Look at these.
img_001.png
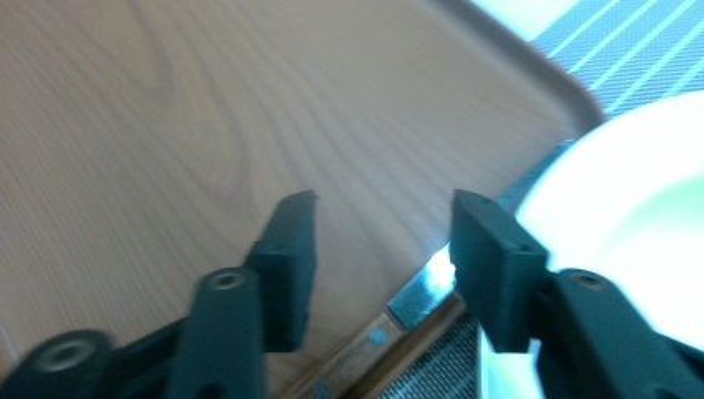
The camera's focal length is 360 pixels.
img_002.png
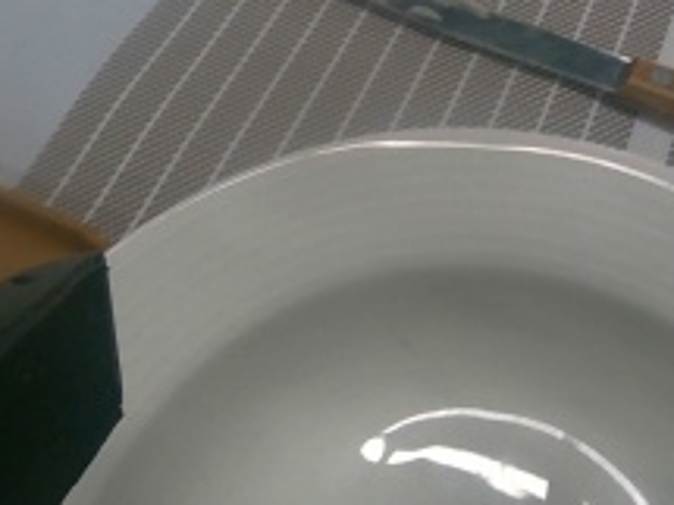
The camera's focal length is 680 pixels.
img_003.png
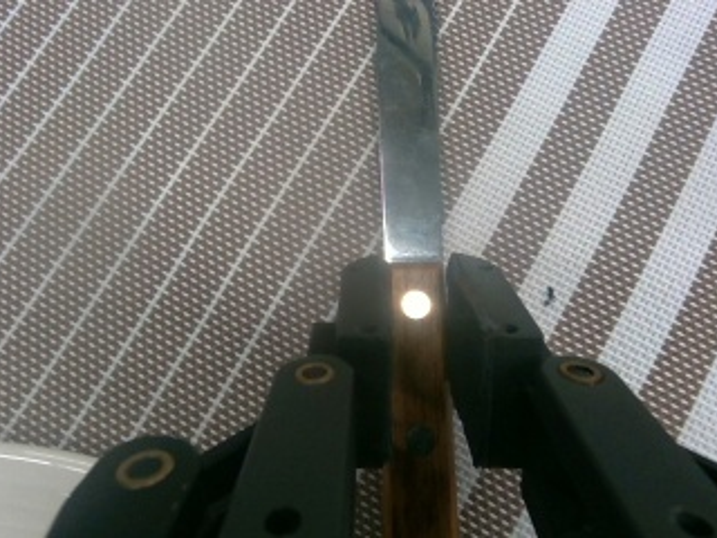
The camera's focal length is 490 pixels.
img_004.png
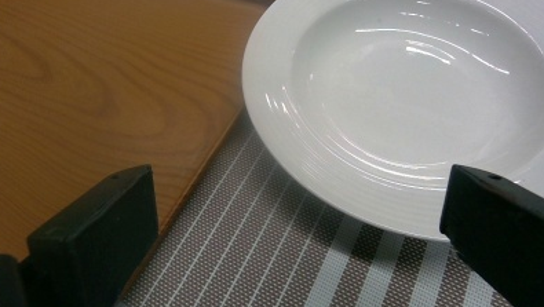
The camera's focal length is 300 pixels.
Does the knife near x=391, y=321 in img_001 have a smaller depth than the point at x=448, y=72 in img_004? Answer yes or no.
Yes.
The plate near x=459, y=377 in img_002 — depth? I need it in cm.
15 cm.
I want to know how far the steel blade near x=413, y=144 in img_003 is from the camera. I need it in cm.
10 cm.
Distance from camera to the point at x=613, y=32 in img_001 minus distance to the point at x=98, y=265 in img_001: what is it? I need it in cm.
3 cm.
